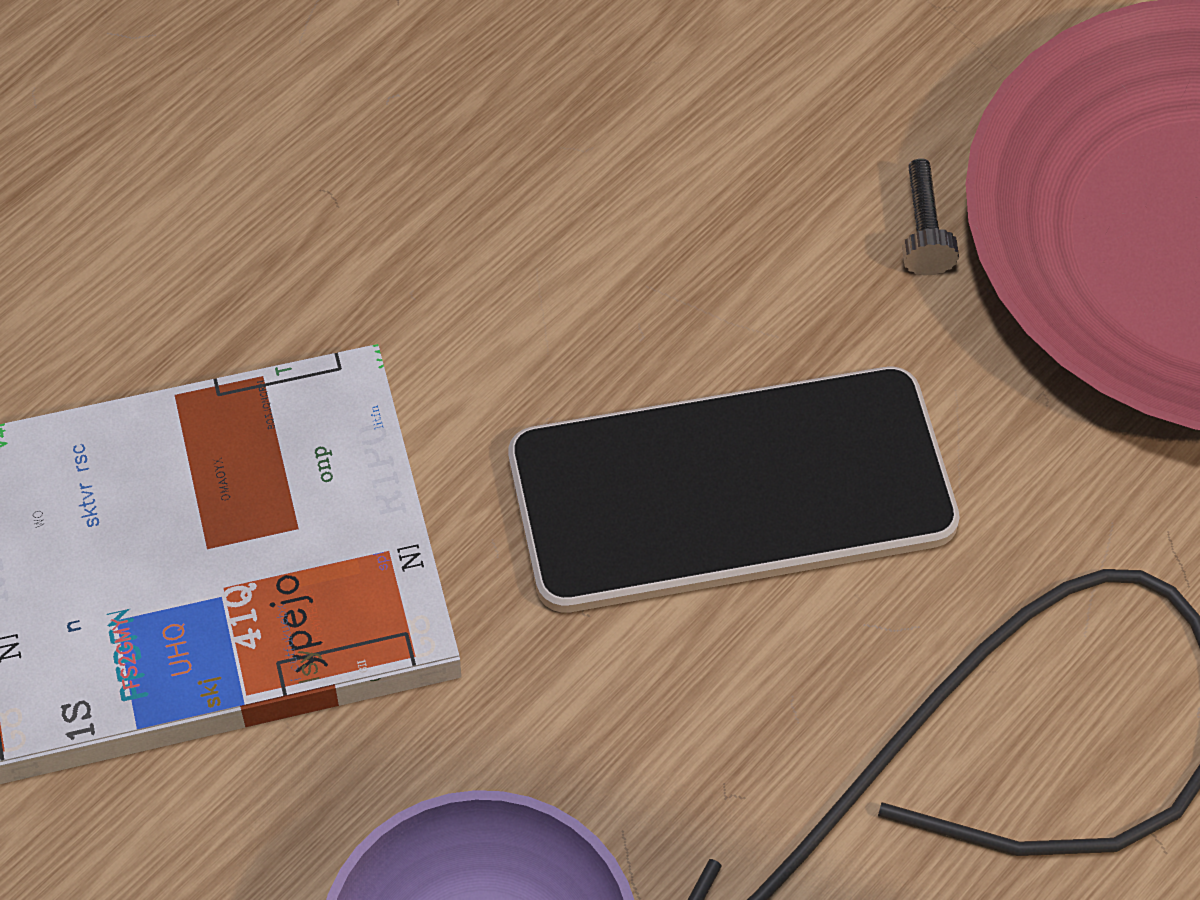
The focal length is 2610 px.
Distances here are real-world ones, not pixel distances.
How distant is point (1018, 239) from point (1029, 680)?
0.16 metres

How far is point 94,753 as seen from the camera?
2.660 ft

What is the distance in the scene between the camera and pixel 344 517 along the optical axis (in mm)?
845

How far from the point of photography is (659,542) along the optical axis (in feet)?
2.78

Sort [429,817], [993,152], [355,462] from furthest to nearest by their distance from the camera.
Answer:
[993,152] > [355,462] > [429,817]

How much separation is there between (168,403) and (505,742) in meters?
0.16

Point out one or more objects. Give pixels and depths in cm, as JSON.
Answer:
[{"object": "bolt", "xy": [928, 238], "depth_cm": 89.8}]

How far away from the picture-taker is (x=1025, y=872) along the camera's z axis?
801 millimetres

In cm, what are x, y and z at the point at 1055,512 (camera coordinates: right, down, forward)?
(15.1, 2.1, 86.5)

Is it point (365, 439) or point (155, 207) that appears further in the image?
point (155, 207)

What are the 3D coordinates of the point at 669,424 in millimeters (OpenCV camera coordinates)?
(23, -9, 871)

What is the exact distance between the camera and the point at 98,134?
94.0cm

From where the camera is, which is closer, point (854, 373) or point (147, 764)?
point (147, 764)

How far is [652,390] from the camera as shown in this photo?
888mm

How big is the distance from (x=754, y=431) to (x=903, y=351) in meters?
0.07

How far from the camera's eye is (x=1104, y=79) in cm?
94.0

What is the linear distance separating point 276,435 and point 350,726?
103 mm

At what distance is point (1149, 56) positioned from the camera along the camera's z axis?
94.4cm
